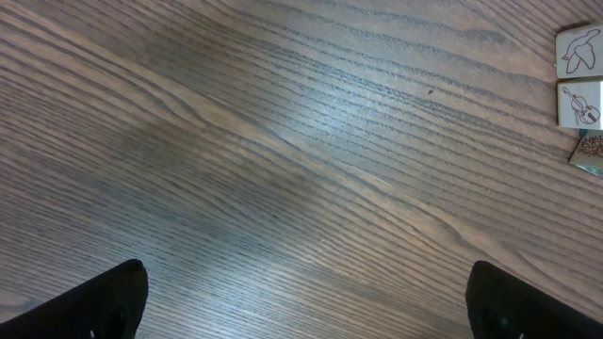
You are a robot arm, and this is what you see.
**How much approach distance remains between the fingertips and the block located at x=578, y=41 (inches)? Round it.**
5

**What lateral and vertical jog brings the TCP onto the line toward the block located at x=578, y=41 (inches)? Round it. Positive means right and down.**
+7, -2

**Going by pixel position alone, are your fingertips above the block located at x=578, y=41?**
no

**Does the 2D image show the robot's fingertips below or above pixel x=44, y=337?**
above

